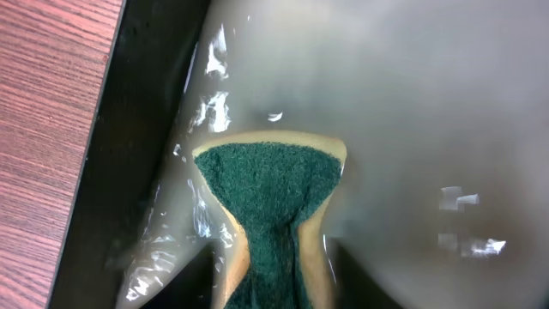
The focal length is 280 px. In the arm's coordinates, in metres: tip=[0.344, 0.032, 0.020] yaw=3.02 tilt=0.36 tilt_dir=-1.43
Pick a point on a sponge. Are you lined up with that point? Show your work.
Sponge: pixel (271, 170)
Going straight down, the gripper lands at: (272, 253)
Offset right in the image ≈ 0.000 m
Offset up in the image ≈ 0.029 m
Image right, in the arm's axes = (cos(yaw), sin(yaw)) = (cos(3.02), sin(3.02)) = (-0.993, 0.121)
Image up, in the arm's axes = (-sin(yaw), cos(yaw)) = (-0.121, -0.993)
Move = offset right × image right + offset up × image up = 0.000 × (-0.993, 0.121) + 0.029 × (-0.121, -0.993) = (-0.004, -0.029) m
Goal = tip + move = (0.344, 0.032) + (-0.004, -0.029) = (0.340, 0.003) m
Distance to move = √((-0.004)² + (-0.029)²) = 0.029 m
Lined up (within 0.02 m)? 0.029 ≥ 0.02, so no
